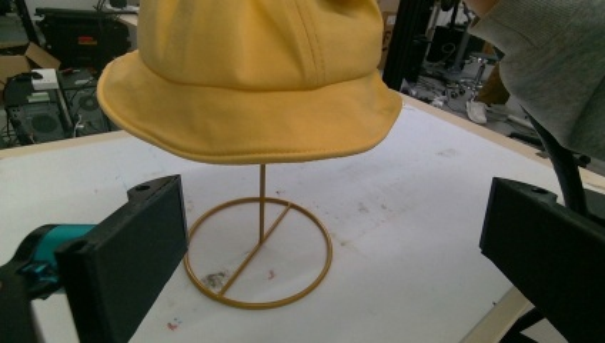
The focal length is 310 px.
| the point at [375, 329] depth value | 11in. |
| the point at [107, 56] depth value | 96in. |
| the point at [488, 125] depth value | 104in. |
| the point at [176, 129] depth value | 7in. |
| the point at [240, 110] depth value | 7in. |
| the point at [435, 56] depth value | 139in. |
